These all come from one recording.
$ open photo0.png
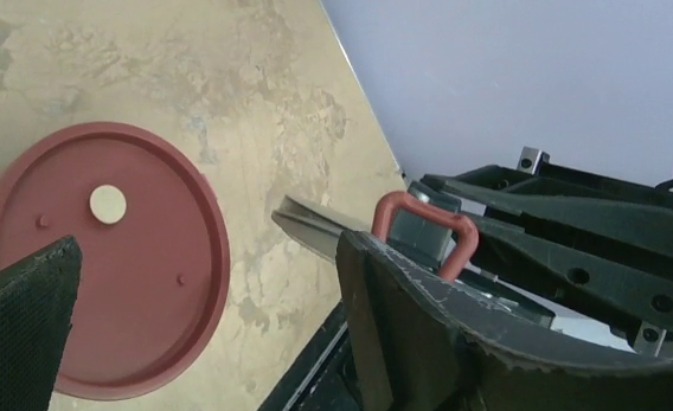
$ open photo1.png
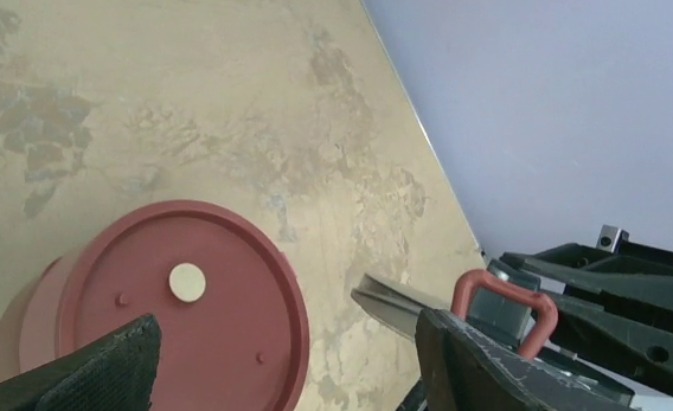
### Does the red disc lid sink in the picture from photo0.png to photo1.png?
yes

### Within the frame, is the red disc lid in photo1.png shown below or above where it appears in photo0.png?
below

